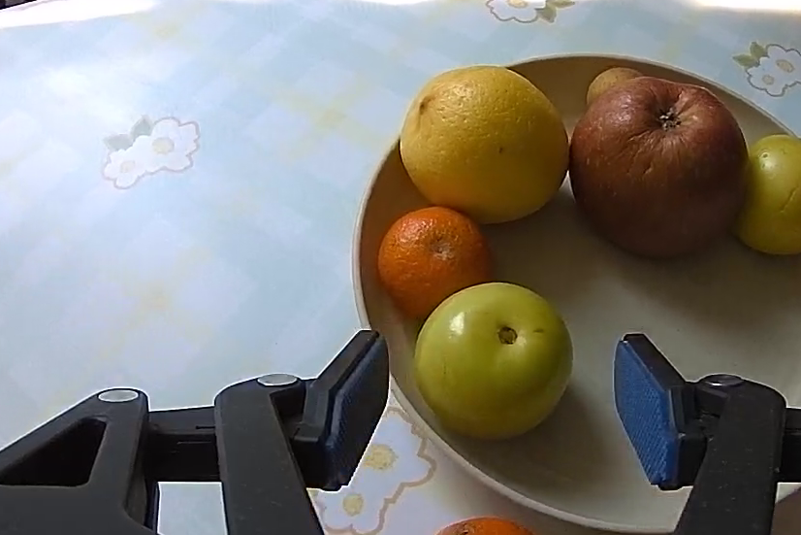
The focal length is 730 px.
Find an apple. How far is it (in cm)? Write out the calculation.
Pixel: (492, 353)
Edges: (413, 360), (571, 360)
Span in pixels = 571 − 413 = 158 px
Physical span ≈ 4.7 cm
Depth = focal length × physical span / span in pixels = 730 × 4.7 / 158 = 21.7 cm
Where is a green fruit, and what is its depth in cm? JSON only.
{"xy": [793, 200], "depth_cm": 25.1}
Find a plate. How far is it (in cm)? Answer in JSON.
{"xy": [793, 323], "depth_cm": 26.1}
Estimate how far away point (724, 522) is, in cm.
6.7
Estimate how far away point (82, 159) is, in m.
0.28
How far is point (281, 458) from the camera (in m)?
0.08
